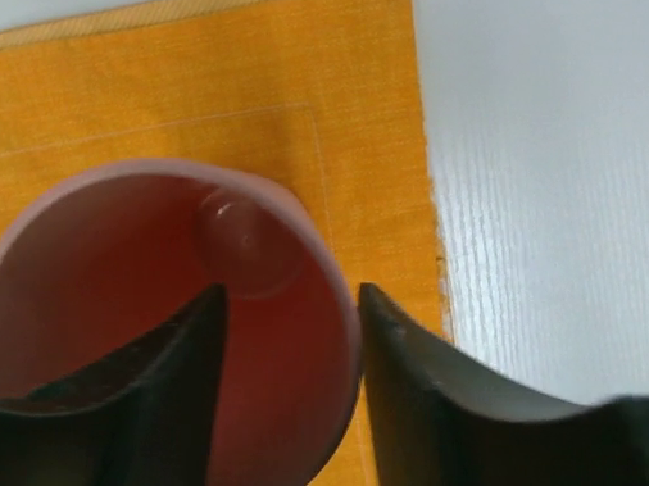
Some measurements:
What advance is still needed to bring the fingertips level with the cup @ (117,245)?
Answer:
1.6 cm.
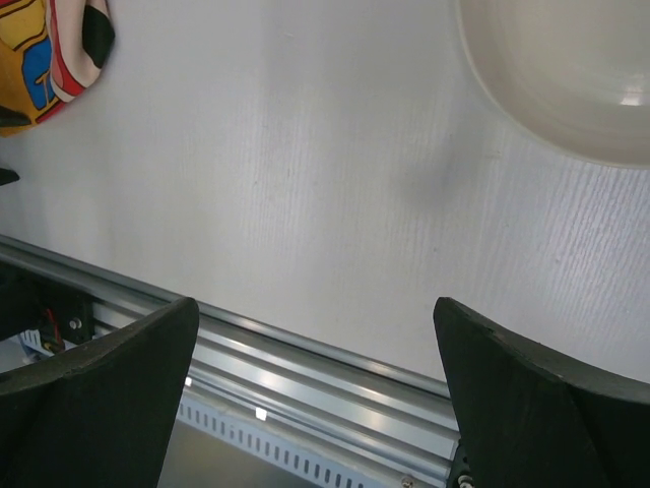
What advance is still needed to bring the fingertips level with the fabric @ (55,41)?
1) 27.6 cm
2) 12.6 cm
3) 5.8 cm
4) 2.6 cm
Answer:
1)
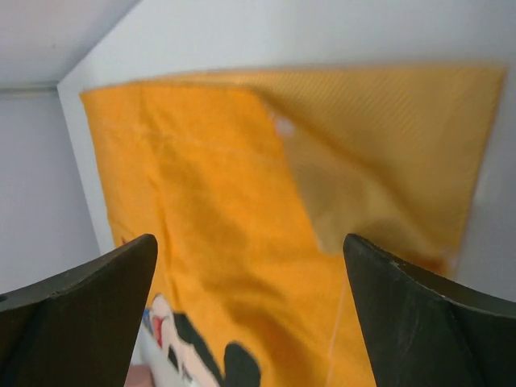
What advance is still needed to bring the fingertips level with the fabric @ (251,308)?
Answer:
1.3 cm.
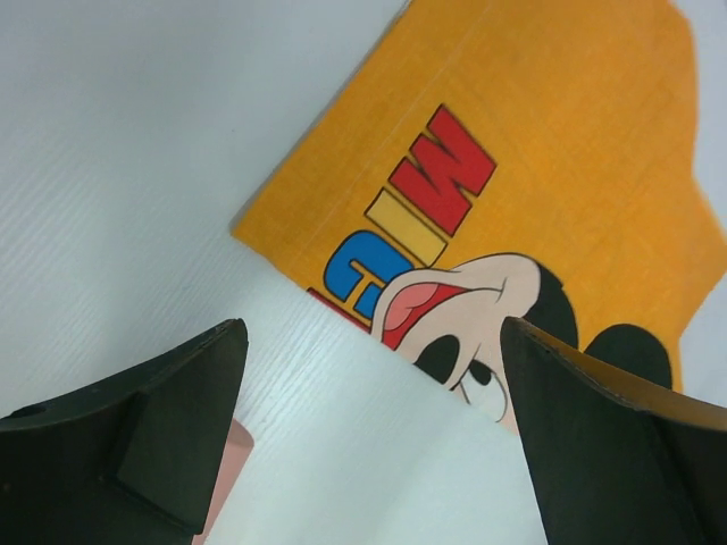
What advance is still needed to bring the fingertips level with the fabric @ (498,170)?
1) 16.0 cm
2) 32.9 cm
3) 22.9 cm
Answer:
3)
